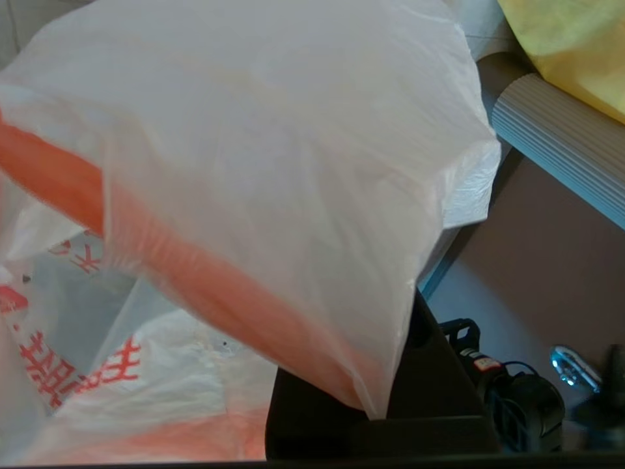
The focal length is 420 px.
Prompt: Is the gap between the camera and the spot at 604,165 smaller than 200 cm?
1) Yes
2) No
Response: 1

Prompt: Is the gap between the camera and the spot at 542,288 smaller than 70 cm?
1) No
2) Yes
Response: 1

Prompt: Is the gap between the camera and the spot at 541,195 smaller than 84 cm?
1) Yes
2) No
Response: 2

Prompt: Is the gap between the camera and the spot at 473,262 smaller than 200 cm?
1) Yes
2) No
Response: 1

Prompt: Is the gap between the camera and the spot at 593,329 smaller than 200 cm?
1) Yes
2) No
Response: 1

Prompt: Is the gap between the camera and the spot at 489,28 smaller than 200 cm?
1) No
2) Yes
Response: 2

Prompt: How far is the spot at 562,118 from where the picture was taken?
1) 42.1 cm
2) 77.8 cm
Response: 2

